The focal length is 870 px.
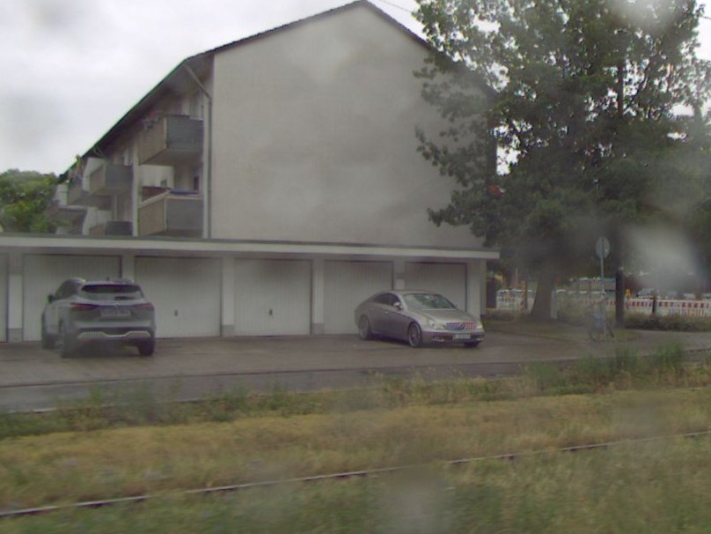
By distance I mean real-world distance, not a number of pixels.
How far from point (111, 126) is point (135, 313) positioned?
28.6m

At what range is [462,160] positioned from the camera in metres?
34.8

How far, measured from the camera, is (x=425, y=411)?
10162 millimetres

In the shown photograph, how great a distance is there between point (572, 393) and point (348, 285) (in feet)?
49.6

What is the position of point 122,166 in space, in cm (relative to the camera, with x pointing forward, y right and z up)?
(4359, -1127, 474)

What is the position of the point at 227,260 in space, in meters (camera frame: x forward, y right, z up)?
(24.64, -3.52, 0.17)

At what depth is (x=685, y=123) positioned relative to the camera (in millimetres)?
27672

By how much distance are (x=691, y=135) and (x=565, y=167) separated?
4132mm

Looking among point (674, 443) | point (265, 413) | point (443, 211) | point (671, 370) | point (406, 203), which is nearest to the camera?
point (674, 443)

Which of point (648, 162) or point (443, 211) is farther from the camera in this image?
point (443, 211)

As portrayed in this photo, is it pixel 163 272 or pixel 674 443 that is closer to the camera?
pixel 674 443

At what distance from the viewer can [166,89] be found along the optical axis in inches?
1436

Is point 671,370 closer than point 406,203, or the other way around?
point 671,370

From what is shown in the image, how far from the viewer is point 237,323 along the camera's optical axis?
24956 millimetres

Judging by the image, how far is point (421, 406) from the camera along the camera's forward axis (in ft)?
34.5

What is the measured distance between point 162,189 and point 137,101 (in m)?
8.58

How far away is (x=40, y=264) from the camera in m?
22.8

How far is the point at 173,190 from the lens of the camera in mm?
31281

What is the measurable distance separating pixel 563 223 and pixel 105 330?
43.7 feet

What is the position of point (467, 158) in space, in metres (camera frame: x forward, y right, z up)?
(34.92, 4.57, 4.23)

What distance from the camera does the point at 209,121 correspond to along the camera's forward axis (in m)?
30.6

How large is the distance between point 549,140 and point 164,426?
23668 mm

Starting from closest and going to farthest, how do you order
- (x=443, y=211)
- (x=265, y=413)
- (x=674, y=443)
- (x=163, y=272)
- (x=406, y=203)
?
(x=674, y=443)
(x=265, y=413)
(x=163, y=272)
(x=443, y=211)
(x=406, y=203)
